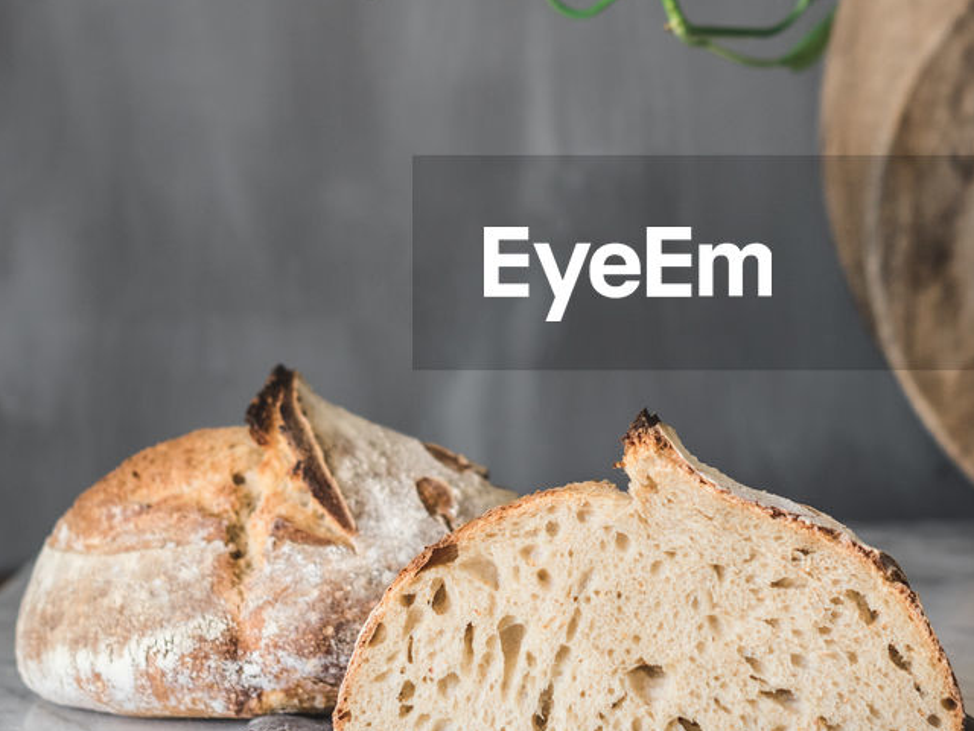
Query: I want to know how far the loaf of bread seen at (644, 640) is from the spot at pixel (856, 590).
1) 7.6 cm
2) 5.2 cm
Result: 1) 7.6 cm
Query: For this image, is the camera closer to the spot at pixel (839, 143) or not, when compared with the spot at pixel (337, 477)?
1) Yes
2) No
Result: 2) No
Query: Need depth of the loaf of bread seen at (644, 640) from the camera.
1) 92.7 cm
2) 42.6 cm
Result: 1) 92.7 cm
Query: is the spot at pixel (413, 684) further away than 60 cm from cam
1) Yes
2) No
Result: 1) Yes
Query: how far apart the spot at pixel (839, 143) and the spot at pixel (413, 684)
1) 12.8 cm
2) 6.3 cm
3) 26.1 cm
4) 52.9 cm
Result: 4) 52.9 cm
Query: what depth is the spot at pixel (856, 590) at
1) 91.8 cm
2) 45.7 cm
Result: 1) 91.8 cm
